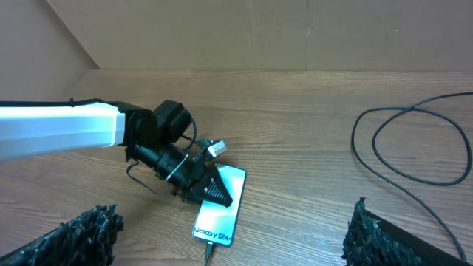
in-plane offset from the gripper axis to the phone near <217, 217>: Left 3.4 centimetres / down 27.2 centimetres.
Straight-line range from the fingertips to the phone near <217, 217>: 39.3 centimetres.
